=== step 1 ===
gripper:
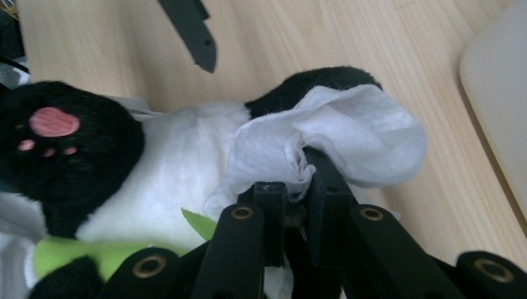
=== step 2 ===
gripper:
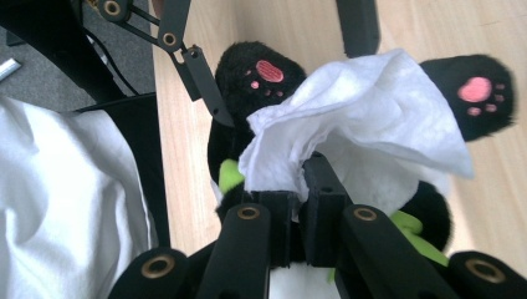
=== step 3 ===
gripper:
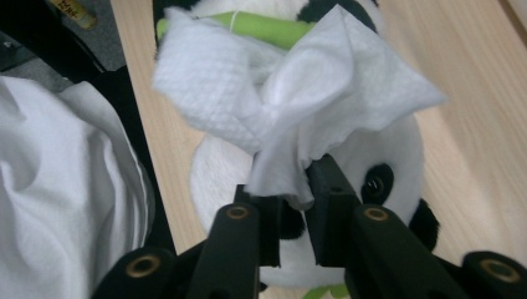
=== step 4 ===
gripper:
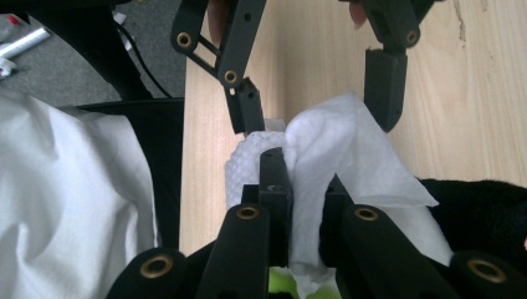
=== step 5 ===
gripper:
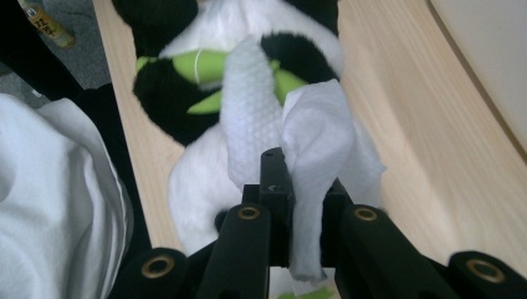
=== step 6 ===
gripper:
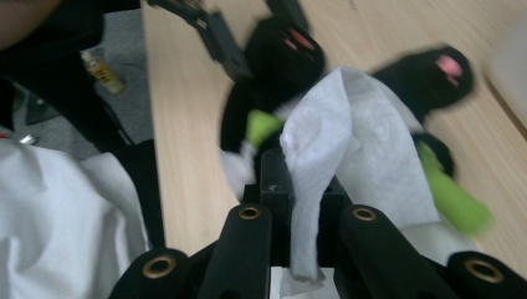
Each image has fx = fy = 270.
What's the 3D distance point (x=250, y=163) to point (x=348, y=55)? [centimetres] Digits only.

21.2

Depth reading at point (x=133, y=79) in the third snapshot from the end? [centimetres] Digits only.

45.8

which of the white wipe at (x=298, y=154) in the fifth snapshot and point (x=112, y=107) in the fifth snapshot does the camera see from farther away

point (x=112, y=107) in the fifth snapshot

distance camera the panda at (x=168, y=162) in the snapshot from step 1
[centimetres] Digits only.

11.5

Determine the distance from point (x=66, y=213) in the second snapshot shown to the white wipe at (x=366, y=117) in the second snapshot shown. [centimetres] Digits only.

29.6

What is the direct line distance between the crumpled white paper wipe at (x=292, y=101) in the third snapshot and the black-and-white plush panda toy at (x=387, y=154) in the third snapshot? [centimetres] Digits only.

4.4

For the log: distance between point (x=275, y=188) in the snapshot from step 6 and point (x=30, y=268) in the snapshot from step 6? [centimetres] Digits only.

29.3

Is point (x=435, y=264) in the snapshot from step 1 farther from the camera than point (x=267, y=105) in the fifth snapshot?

No

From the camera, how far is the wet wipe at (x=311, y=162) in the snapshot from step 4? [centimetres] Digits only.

8.9

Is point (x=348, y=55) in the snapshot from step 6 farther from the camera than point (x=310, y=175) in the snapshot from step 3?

Yes

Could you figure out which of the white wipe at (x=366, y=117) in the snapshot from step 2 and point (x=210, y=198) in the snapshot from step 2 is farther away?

point (x=210, y=198) in the snapshot from step 2

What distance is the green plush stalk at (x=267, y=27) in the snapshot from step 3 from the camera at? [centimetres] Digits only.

10.4

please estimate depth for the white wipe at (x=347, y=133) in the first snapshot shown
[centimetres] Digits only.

9.0

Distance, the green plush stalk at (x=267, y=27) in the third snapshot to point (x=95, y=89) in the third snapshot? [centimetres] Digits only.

33.0

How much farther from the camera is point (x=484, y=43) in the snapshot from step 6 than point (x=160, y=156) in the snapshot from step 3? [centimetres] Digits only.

4.2

